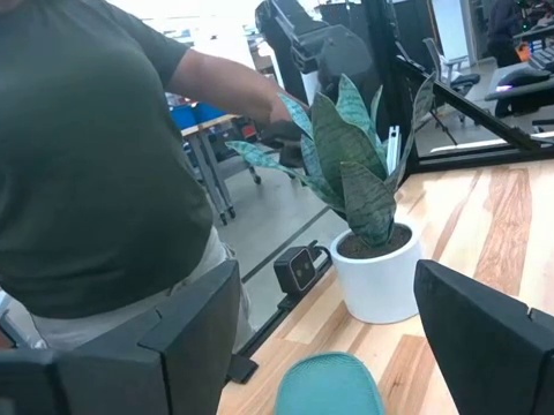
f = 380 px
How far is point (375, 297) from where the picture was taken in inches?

14.4

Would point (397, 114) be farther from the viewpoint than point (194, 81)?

Yep.

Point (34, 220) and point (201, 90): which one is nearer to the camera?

point (34, 220)

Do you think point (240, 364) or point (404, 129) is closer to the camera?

point (240, 364)

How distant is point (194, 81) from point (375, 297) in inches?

17.3

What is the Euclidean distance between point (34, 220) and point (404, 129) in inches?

25.6

